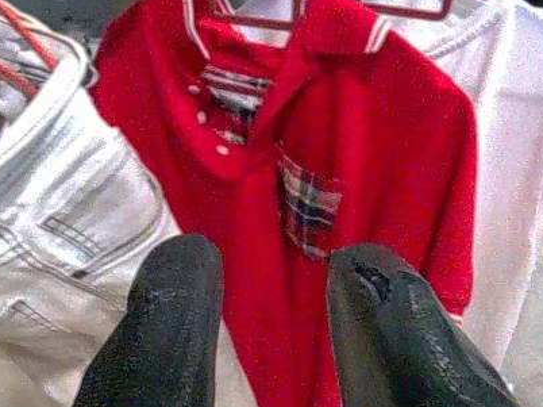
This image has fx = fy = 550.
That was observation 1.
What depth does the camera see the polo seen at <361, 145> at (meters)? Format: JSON {"answer_m": 0.419}
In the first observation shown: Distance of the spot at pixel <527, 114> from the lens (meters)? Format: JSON {"answer_m": 0.456}
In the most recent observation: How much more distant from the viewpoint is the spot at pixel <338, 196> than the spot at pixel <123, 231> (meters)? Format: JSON {"answer_m": 0.131}
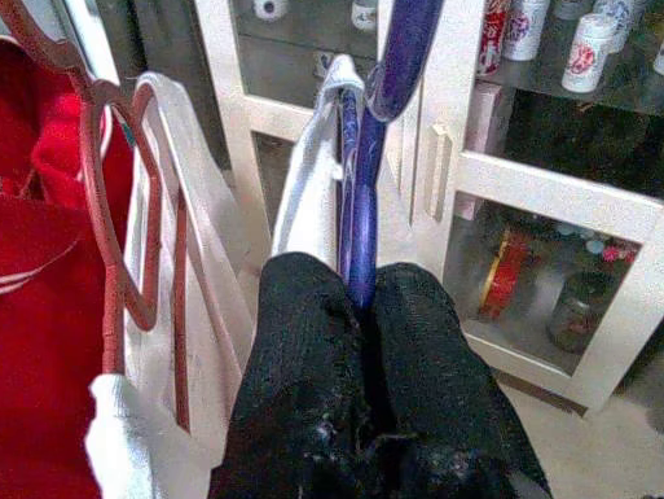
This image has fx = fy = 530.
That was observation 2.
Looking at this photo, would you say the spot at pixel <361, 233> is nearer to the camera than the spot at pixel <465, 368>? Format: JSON {"answer": false}
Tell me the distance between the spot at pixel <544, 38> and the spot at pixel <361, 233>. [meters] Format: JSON {"answer_m": 0.671}
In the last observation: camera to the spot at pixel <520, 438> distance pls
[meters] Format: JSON {"answer_m": 0.063}
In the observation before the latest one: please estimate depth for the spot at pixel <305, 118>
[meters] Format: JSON {"answer_m": 0.435}
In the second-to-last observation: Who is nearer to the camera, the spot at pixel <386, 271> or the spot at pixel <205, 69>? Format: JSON {"answer": "spot at pixel <386, 271>"}
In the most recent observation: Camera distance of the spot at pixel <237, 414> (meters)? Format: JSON {"answer_m": 0.067}
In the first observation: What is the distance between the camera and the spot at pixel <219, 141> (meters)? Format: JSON {"answer_m": 0.480}
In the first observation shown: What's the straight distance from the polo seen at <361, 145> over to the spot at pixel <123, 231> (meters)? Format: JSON {"answer_m": 0.195}
